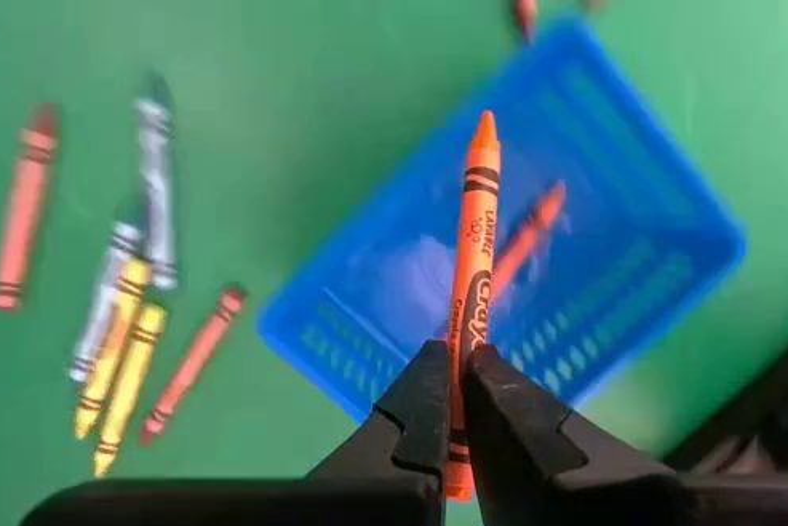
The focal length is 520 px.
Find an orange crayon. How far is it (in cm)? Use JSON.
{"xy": [42, 130], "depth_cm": 21.3}
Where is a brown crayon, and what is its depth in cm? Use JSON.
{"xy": [230, 302], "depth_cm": 23.4}
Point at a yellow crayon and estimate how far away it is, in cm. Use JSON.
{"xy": [135, 277], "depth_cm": 22.7}
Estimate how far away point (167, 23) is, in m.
0.209
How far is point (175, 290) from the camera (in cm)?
23.5
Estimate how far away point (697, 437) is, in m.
0.272
